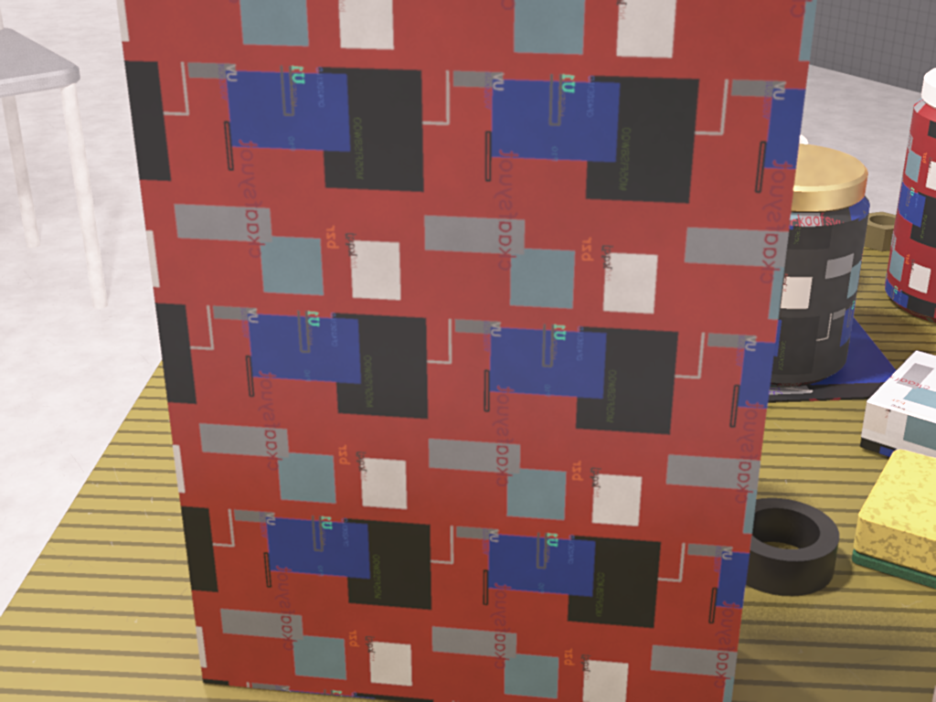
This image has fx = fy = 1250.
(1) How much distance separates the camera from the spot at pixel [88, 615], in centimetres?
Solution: 53.4
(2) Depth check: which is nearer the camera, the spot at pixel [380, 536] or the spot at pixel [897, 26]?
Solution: spot at pixel [380, 536]
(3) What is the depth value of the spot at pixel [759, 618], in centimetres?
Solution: 53.2
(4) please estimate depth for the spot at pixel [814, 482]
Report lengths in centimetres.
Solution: 62.6
